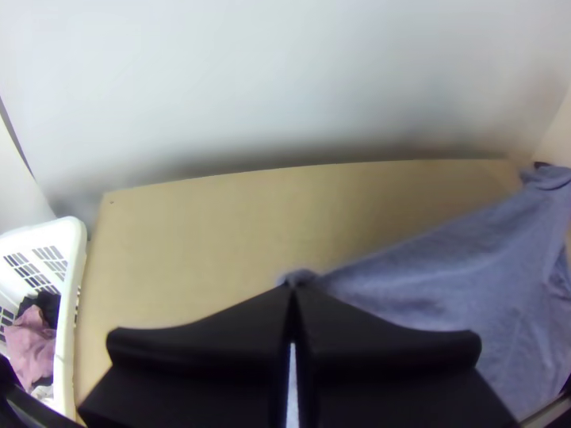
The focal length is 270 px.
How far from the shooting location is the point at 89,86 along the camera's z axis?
422 millimetres

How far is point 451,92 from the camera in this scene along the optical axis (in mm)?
552

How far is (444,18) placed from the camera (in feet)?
1.33

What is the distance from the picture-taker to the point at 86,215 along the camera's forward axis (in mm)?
684

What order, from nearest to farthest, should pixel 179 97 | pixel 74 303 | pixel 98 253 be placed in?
pixel 74 303, pixel 98 253, pixel 179 97

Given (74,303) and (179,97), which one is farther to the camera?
(179,97)

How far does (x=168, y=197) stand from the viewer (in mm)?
391

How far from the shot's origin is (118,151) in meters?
0.56

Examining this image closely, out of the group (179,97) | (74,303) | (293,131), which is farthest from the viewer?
(293,131)

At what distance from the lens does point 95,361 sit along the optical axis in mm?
227

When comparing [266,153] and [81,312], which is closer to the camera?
[81,312]

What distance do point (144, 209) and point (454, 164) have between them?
578 millimetres

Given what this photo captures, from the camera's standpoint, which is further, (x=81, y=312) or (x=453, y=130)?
(x=453, y=130)

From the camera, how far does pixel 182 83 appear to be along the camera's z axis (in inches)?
18.56

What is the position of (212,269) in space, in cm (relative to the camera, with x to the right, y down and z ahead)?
(-8.9, 6.7, 31.8)

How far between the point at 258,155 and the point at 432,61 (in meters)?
0.48

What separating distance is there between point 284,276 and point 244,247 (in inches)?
2.51

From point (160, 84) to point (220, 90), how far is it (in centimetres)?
12.6

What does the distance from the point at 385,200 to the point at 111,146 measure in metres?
0.60

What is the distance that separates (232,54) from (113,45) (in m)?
0.24

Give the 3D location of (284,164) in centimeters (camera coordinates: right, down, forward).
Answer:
(-0.3, -12.3, 67.2)

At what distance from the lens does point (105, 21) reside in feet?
1.08

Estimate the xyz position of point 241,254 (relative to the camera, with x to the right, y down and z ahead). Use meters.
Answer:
(-0.055, 0.050, 0.334)
